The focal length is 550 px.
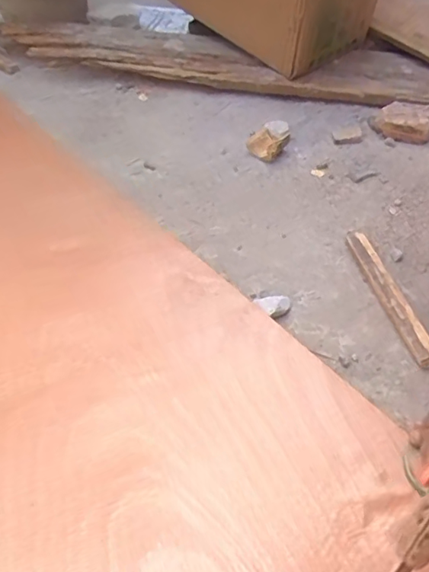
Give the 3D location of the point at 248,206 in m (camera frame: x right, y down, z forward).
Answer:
(0.059, -0.137, 0.926)

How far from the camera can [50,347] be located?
66.1 centimetres

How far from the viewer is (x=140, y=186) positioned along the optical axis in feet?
3.212

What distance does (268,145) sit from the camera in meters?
1.003

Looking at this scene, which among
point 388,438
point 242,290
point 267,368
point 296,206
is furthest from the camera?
point 296,206

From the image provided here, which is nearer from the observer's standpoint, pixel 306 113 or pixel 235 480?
pixel 235 480

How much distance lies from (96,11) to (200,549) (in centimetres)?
143.3

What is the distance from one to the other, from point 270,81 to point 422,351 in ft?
2.317

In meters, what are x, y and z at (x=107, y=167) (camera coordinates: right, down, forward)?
(-0.200, -0.221, 1.019)

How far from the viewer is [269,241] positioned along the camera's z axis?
33.81 inches

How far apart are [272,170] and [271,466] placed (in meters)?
0.589

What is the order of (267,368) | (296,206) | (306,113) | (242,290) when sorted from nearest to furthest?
1. (267,368)
2. (242,290)
3. (296,206)
4. (306,113)

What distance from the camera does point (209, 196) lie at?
0.955 metres

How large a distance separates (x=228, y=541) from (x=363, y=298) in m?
0.399

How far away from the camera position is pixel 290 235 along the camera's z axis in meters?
0.863

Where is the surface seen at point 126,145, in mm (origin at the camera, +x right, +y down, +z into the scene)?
(-174, -278, 1074)

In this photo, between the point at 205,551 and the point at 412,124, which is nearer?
the point at 205,551

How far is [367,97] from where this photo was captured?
43.71 inches

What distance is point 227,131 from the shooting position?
1.099m

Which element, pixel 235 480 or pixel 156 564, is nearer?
pixel 156 564

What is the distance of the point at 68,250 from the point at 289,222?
34.9 centimetres

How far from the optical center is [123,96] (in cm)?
122.5

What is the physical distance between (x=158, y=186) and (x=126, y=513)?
60.8 centimetres
